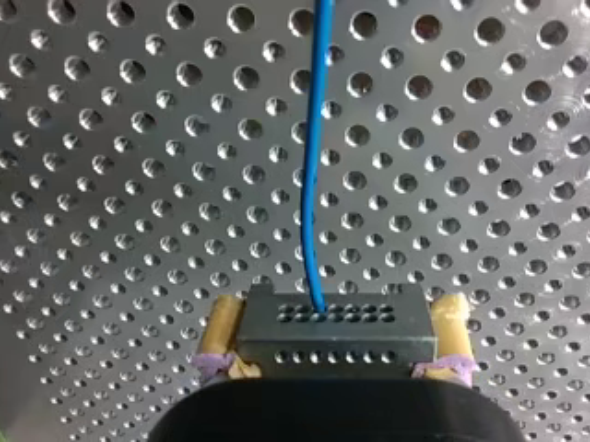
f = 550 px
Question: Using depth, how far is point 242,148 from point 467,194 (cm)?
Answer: 8.9 centimetres

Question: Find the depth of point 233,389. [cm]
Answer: 8.1 centimetres

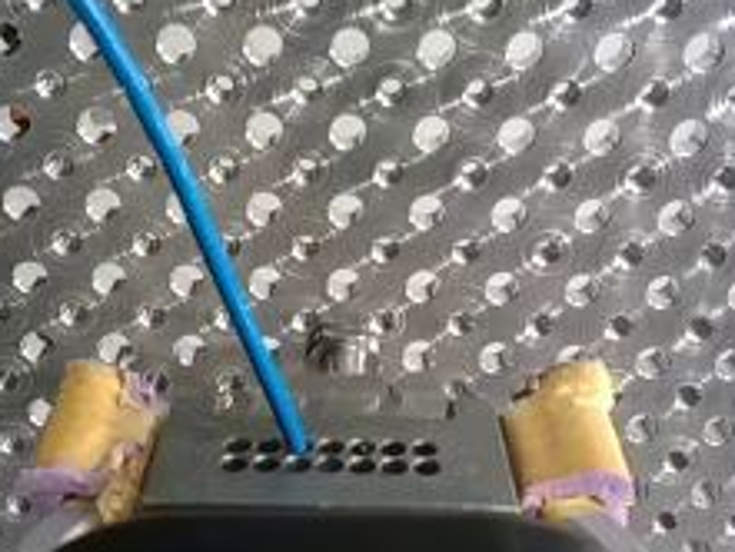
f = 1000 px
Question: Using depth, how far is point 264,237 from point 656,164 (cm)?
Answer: 9.6 centimetres

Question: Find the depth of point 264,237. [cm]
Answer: 24.7 centimetres

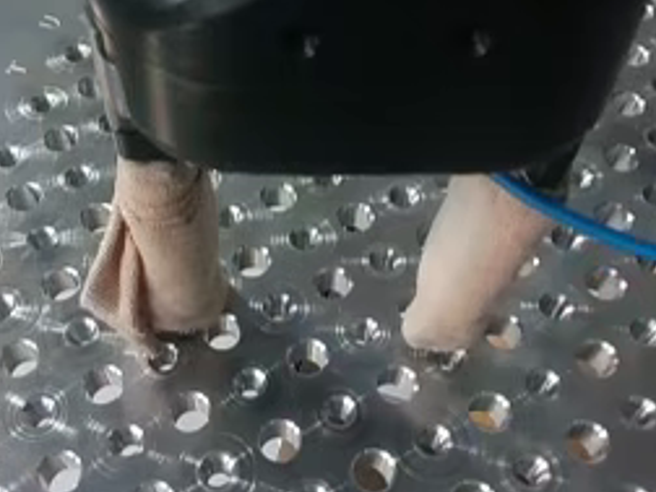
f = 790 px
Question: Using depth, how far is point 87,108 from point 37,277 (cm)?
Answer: 5.4 centimetres

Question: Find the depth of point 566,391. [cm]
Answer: 17.5 centimetres

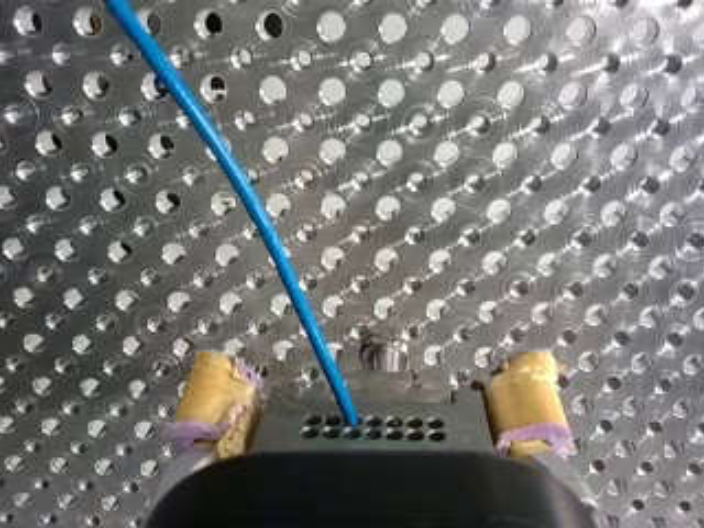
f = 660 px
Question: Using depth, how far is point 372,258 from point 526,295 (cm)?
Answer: 6.0 centimetres

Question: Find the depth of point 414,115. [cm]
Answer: 22.6 centimetres

